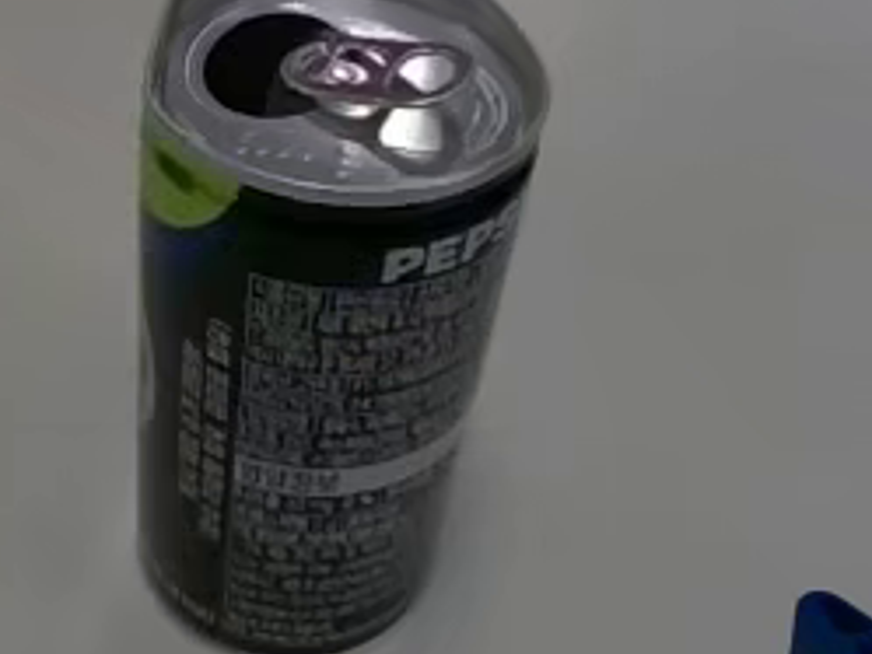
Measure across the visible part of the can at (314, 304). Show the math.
Actual size ≈ 4.8 cm
Edge pixels: (142, 262), (485, 347)
Size in the image = √((485 − 142)² + (347 − 262)²) = 353 px
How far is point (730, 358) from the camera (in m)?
0.286
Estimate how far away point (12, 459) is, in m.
0.255
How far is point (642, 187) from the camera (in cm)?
32.5
